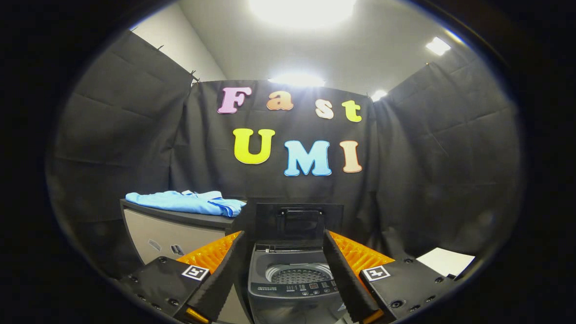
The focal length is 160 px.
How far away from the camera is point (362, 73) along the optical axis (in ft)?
5.912

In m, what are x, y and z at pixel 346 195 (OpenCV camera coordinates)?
(0.433, 0.284, 1.085)

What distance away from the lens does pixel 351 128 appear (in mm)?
1180

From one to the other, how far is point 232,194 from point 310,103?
1004 mm

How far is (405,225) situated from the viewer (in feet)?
2.436

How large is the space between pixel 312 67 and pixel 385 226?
93.74 inches

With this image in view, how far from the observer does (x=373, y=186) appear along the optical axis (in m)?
1.093

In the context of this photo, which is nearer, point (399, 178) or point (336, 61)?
point (399, 178)

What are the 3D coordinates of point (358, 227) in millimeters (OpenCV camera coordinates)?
(567, 603, 1064)

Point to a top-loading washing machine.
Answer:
(292, 291)

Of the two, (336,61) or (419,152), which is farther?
(336,61)

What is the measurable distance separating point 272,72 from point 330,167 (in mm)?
1985

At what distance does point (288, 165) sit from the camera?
1100 millimetres

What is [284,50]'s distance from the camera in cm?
155.8

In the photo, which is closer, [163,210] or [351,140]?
[163,210]

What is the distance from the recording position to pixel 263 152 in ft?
3.637

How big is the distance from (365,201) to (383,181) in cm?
23.9

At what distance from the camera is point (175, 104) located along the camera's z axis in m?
0.878

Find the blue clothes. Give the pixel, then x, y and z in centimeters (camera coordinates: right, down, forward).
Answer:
(188, 202), at (-26.1, 11.8, 33.6)

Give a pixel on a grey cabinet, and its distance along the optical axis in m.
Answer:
(167, 232), 0.262 m
